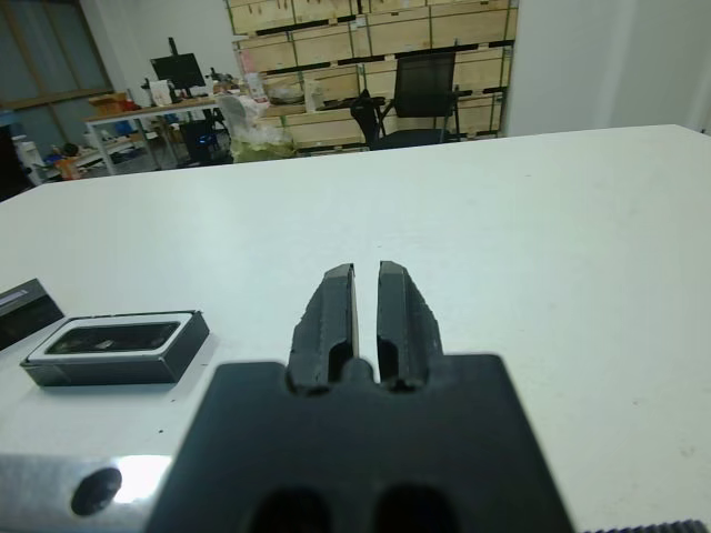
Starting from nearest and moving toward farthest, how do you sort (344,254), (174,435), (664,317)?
(174,435) → (664,317) → (344,254)

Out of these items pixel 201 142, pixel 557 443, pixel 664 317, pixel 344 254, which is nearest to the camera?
pixel 557 443

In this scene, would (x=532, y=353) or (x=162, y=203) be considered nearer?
(x=532, y=353)

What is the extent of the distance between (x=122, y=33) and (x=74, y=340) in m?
5.393

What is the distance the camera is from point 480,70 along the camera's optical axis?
2346 millimetres

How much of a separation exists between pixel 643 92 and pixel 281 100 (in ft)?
8.353

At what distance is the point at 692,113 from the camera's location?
203.0 cm

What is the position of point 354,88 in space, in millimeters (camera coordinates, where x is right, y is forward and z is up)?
(-97, 2627, 1572)

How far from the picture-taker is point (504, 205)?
0.371 m

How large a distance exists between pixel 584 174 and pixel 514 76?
2311 mm

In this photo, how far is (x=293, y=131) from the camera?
2.557 meters

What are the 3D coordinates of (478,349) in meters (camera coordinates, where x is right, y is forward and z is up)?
(0.068, 0.203, -0.039)

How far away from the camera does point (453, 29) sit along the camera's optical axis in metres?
2.261

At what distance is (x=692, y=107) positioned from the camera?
79.28 inches

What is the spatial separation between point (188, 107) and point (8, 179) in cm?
164.5

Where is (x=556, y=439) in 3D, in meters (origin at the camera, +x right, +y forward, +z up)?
(0.088, 0.153, -0.072)

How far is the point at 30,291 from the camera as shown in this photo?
0.278 m

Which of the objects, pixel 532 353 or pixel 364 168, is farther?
pixel 364 168

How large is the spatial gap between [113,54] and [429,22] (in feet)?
13.274

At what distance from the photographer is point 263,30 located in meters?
2.598

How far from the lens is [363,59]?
2.509 metres

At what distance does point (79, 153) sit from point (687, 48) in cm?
550.8

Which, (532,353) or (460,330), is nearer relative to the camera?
(532,353)
